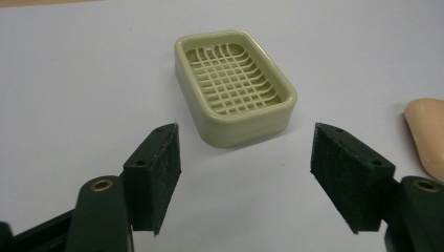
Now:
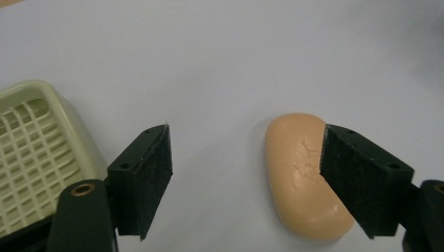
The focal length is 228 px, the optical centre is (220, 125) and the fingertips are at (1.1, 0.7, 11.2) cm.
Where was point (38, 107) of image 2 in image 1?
[233, 50]
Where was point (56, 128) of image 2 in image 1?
[246, 65]
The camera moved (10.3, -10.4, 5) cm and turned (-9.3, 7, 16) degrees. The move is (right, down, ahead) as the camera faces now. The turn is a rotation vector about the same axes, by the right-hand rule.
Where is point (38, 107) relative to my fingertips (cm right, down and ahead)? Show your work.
In image 1: (233, 50)
Lens distortion: small
Corrected for the turn = (233, 50) rotated by (9.3, -7, -16) degrees = (177, 9)
Shift in x = 177 - 38 = 139 px
Pixels from centre = 177 - 220 = -43 px
Depth = (focal length * move right - pixels from centre * move ahead) / shift = (228 * 10.3 - (-43) * 5) / 139 = (2348.4 - (-215)) / 139 = 2563.4 / 139 = 18.4 cm
Right of the camera: about -15.0 cm
Down from the camera: about -1.5 cm
From the fingertips = (right, down, depth) - fingertips = (-15.0, -1.5, 18.4) - (1.1, 0.7, 11.2) = (-16.1, -2.2, 7.2) cm
If I closed now, would that point be between the fingertips? no
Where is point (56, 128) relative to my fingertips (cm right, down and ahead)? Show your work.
In image 1: (246, 65)
Lens distortion: small
Corrected for the turn = (246, 65) rotated by (9.3, -7, -16) degrees = (195, 23)
Shift in x = 195 - 56 = 139 px
Pixels from centre = 195 - 220 = -25 px
Depth = (focal length * move right - pixels from centre * move ahead) / shift = (228 * 10.3 - (-25) * 5) / 139 = (2348.4 - (-125)) / 139 = 2473.4 / 139 = 17.8 cm
Right of the camera: about -13.1 cm
Down from the camera: about 0.2 cm
From the fingertips = (right, down, depth) - fingertips = (-13.1, 0.2, 17.8) - (1.1, 0.7, 11.2) = (-14.2, -0.5, 6.6) cm
If I closed now, would that point be between the fingertips? no
